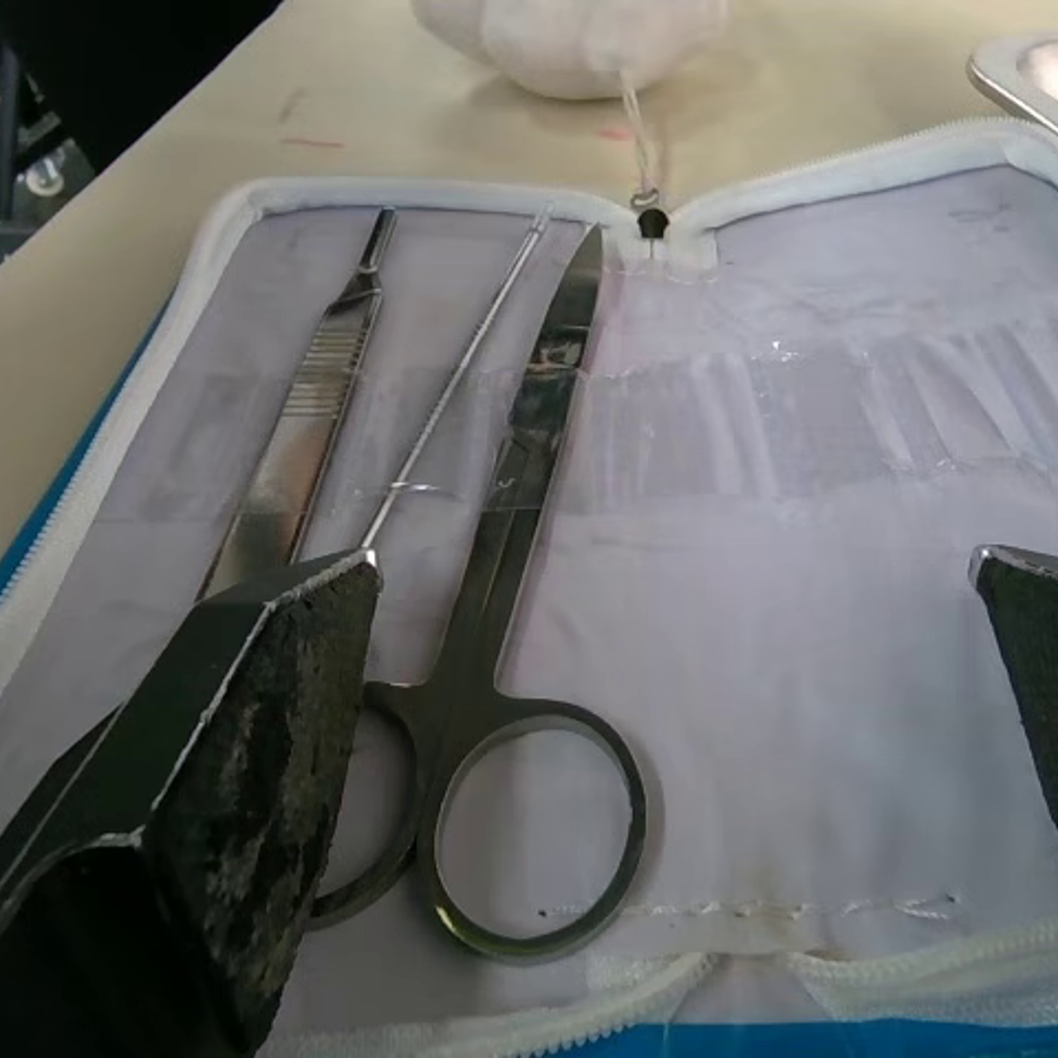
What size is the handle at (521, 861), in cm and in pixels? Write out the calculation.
Real span ≈ 2.6 cm
Endpoints: (466, 945), (609, 728)
Span in the image = √((609 - 466)² + (945 - 728)²) = 260 px
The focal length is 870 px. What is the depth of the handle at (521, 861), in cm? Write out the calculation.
Depth = focal length × real span / span in the image = 870 × 2.6 / 260 = 8.7 cm
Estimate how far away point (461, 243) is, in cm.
16.4
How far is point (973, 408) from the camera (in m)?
0.124
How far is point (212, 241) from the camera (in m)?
0.160
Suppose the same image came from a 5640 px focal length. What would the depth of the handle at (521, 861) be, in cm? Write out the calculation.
Depth = focal length × real span / span in the image = 5640 × 2.6 / 260 = 56.4 cm
